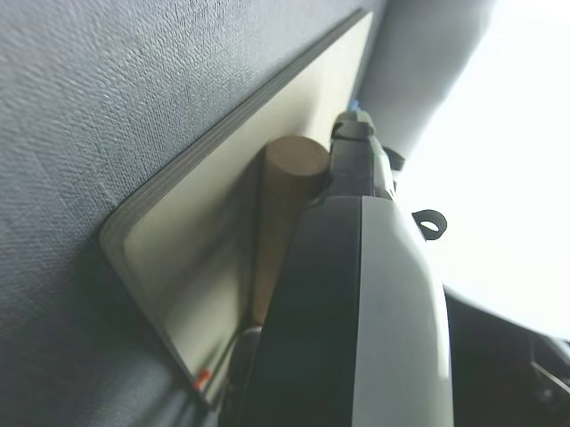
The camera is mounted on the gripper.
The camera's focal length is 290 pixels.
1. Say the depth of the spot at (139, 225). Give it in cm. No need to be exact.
7 cm
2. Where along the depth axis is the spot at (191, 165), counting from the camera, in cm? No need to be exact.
8 cm
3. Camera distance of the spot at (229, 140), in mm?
93 mm
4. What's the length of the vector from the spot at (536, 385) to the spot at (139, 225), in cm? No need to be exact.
62 cm
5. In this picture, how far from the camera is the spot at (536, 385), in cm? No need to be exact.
46 cm
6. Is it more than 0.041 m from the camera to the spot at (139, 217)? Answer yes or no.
yes
